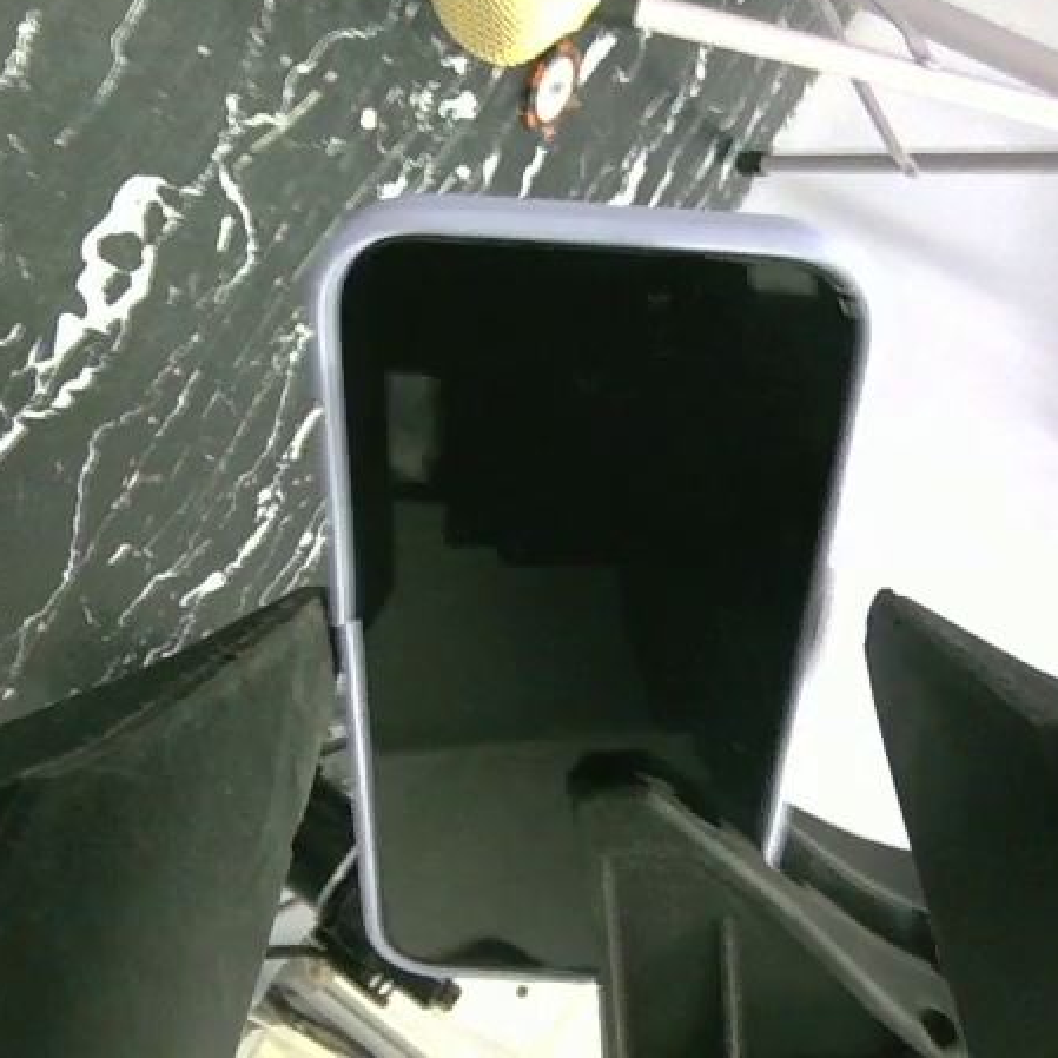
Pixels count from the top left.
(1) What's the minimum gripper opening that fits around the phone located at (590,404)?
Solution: 0.072m.
